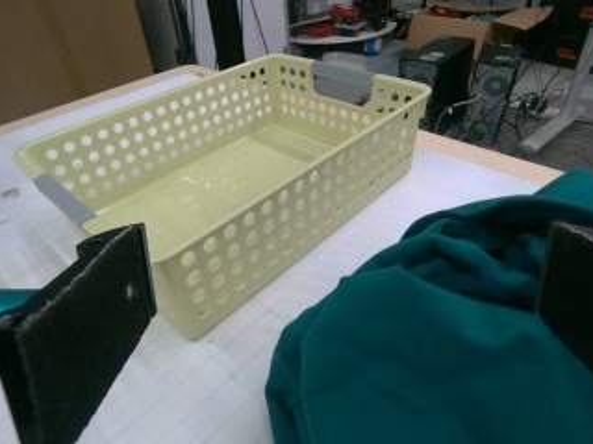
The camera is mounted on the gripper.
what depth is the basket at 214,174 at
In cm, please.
41.7 centimetres

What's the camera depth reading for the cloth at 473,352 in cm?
15.2 centimetres

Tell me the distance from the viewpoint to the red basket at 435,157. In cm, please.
I don't see any red basket in this image.

